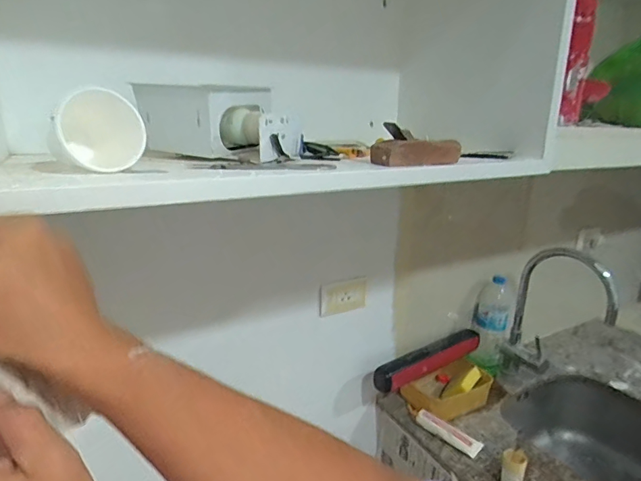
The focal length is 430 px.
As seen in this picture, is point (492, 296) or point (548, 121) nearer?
point (548, 121)

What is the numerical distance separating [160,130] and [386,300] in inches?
26.02

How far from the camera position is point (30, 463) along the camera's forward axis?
228 millimetres

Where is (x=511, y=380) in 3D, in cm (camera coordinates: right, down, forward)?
(54.8, 40.0, 123.5)

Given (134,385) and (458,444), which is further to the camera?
(458,444)

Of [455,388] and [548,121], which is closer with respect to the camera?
[548,121]

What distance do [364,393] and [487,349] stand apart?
397 millimetres

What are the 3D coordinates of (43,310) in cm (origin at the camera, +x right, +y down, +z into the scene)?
(-16.6, 4.2, 25.9)

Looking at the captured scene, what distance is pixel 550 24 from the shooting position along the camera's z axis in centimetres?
59.8

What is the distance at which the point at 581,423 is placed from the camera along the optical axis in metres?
1.261

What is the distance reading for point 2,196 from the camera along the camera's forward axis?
1.053ft

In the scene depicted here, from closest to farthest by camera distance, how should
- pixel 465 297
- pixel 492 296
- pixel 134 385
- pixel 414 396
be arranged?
1. pixel 134 385
2. pixel 414 396
3. pixel 492 296
4. pixel 465 297

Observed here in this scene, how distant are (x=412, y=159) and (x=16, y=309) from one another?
427 millimetres

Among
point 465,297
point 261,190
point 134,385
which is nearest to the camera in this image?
point 134,385

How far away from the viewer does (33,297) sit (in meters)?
0.259

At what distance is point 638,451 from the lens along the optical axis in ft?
3.845

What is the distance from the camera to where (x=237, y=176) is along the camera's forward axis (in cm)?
41.5

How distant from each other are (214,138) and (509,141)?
508mm

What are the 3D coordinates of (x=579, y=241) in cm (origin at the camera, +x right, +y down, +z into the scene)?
(95.1, 0.4, 158.1)

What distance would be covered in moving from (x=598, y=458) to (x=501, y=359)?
1.317 feet

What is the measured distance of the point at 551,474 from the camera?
0.894 meters

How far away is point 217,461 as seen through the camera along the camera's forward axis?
275 millimetres

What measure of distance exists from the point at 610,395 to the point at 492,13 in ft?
3.529
